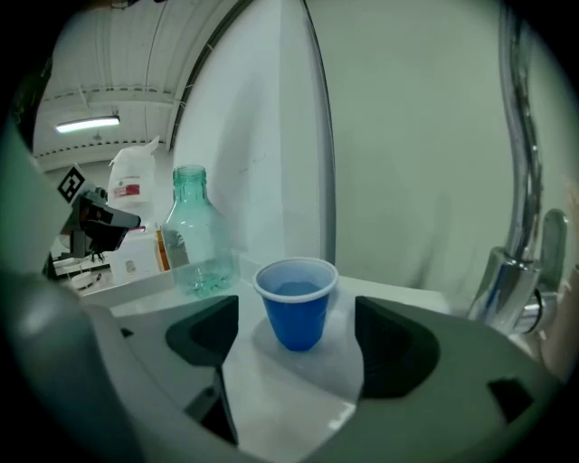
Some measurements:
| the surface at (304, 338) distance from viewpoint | 10 centimeters |
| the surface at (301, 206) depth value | 25 centimeters |
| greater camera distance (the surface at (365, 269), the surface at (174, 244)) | the surface at (365, 269) |
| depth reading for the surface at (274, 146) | 22 centimeters |
